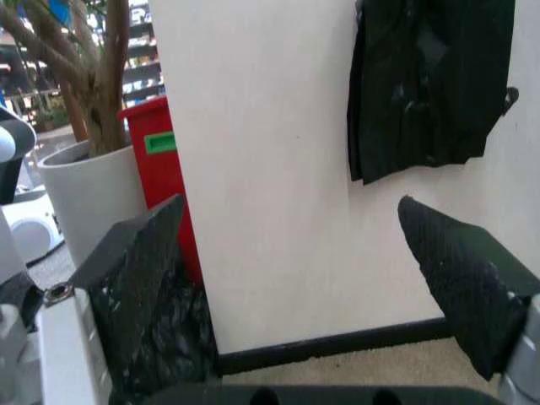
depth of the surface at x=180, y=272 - 75.8 cm
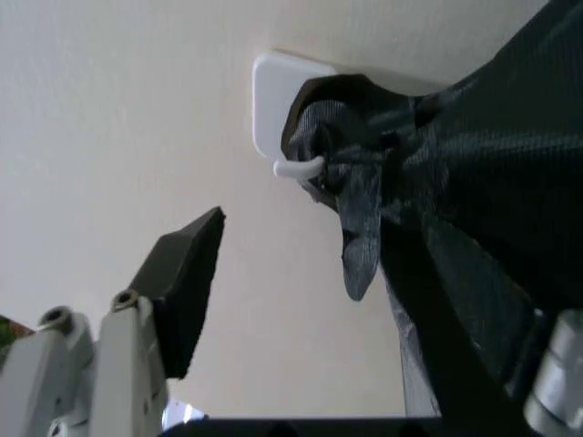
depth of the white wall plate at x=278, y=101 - 17.1 cm
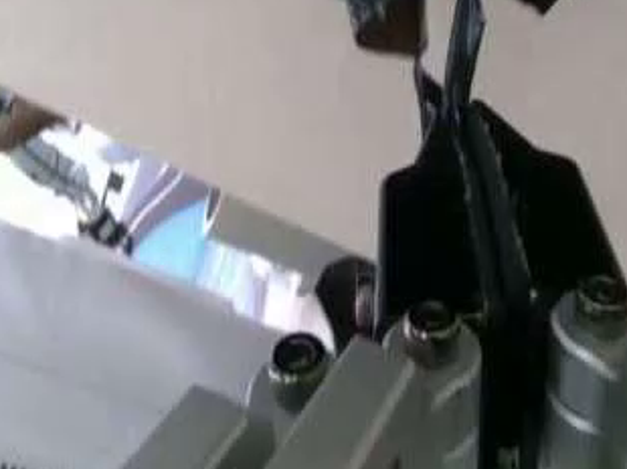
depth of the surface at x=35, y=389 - 109.2 cm
